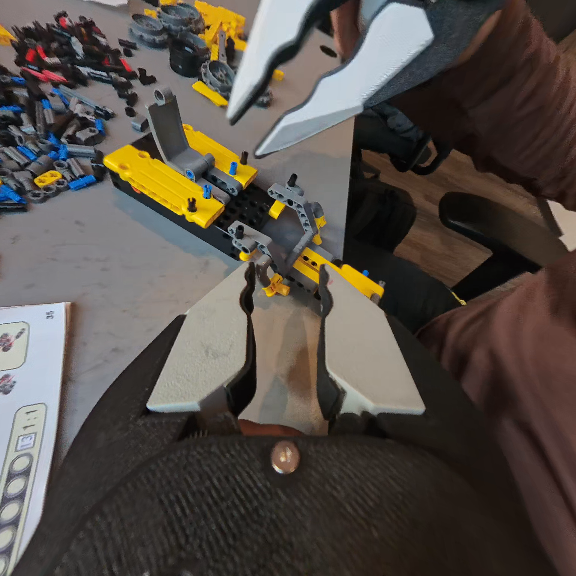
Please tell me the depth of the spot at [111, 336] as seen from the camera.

Its depth is about 13.8 centimetres.

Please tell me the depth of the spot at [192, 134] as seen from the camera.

Its depth is about 18.3 centimetres.

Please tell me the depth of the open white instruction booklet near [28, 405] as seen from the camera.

Its depth is about 11.2 centimetres.

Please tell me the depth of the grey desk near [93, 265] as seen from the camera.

Its depth is about 15.1 centimetres.

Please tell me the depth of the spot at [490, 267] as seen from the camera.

Its depth is about 42.3 centimetres.

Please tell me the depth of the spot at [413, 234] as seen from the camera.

Its depth is about 145.2 centimetres.

